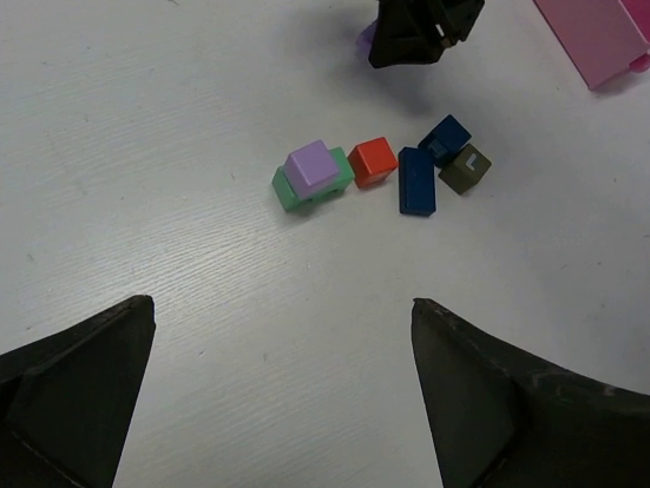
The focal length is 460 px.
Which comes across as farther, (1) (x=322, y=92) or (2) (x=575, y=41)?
(2) (x=575, y=41)

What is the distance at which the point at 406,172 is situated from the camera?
42.1cm

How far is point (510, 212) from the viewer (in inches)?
17.96

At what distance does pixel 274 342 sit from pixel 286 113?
203mm

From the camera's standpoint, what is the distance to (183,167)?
1.240 ft

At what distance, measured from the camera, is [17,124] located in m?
0.35

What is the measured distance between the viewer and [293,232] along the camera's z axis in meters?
0.39

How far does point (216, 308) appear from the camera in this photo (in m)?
0.35

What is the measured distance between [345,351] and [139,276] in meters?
0.17

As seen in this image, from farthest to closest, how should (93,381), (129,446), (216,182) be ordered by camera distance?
(216,182) > (129,446) > (93,381)

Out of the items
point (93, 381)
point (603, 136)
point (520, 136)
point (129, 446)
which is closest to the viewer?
point (93, 381)

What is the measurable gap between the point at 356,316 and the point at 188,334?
0.448 feet

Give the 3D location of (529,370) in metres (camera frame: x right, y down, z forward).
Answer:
(0.038, 0.024, 0.088)

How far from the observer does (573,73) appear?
0.53 meters

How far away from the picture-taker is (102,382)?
0.352 feet

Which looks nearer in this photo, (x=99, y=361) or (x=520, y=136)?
(x=99, y=361)

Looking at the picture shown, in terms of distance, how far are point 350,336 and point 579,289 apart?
23.7 centimetres

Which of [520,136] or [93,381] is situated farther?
[520,136]

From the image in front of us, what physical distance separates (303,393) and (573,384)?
11.69 inches

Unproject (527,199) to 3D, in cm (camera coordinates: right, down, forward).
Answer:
(19.9, -4.3, 46.7)

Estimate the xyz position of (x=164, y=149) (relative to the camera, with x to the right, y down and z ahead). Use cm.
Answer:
(-13.3, -7.9, 37.8)

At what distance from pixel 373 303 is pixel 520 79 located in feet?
0.99

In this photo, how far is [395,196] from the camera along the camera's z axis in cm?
42.6
